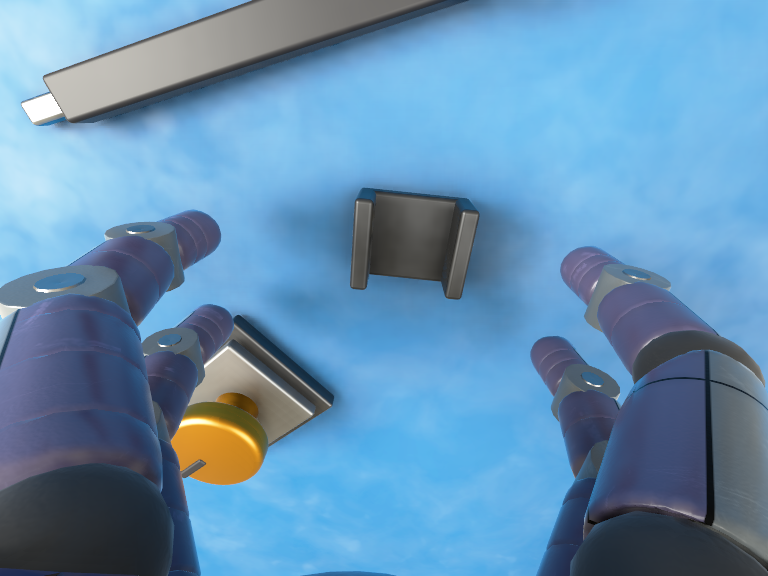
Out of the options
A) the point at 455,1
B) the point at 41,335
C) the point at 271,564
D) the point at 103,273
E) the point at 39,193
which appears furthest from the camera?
the point at 271,564

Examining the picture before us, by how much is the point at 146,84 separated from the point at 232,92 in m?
0.03

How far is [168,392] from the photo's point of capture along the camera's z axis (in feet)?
0.37

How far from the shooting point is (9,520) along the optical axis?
0.114 ft

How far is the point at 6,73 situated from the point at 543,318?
27.5 cm

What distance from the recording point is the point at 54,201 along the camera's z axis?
0.565 ft

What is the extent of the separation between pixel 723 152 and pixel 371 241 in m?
0.16

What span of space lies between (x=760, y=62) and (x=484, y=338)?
161mm

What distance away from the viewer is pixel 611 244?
0.562 ft

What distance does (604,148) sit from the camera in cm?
15.2

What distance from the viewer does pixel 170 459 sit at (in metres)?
0.10

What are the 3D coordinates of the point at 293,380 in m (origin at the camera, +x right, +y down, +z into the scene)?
(-0.054, 0.055, 0.205)

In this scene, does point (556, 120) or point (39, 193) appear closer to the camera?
point (556, 120)

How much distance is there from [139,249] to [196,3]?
105 mm

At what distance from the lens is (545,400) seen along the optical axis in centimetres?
21.8

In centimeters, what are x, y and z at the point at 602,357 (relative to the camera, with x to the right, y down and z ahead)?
(12.7, 4.0, 20.2)

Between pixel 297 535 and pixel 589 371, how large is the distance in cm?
28.5

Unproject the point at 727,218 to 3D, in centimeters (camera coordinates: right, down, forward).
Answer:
(16.2, -3.3, 16.3)

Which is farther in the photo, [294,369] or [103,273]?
[294,369]

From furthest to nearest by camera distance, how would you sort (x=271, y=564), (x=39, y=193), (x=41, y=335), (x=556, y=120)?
(x=271, y=564) > (x=39, y=193) > (x=556, y=120) > (x=41, y=335)

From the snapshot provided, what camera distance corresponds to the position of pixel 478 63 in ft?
0.46

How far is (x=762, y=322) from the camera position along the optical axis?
18.7 centimetres

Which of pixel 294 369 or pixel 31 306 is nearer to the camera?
pixel 31 306
